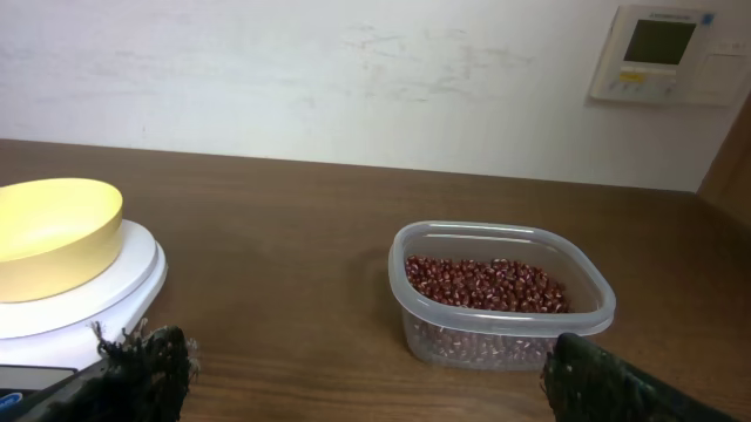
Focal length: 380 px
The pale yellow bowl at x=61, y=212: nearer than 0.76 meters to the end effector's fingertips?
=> Yes
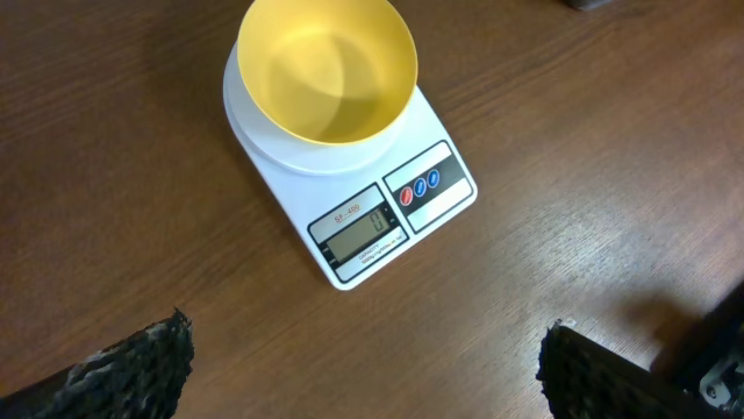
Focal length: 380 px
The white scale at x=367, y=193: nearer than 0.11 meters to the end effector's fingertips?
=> No
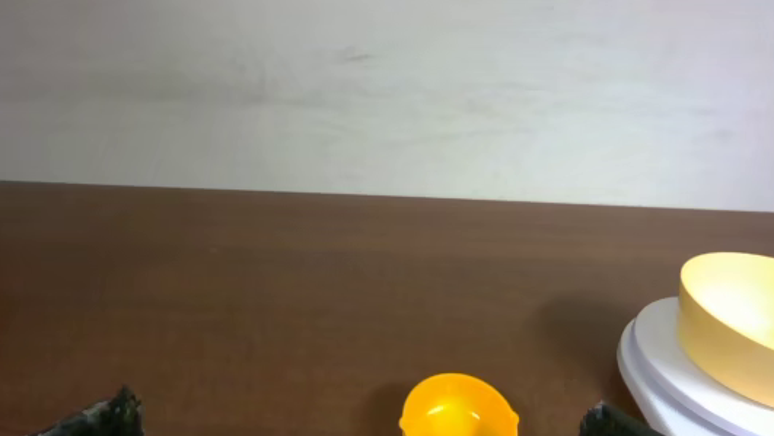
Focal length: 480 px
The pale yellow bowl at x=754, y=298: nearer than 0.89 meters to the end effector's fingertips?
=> Yes
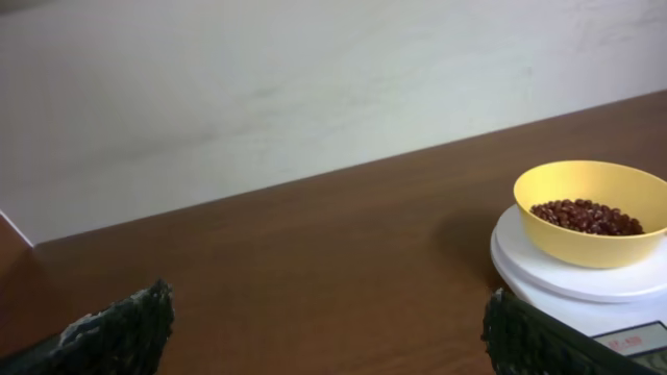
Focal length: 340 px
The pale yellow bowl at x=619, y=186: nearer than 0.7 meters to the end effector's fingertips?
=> Yes
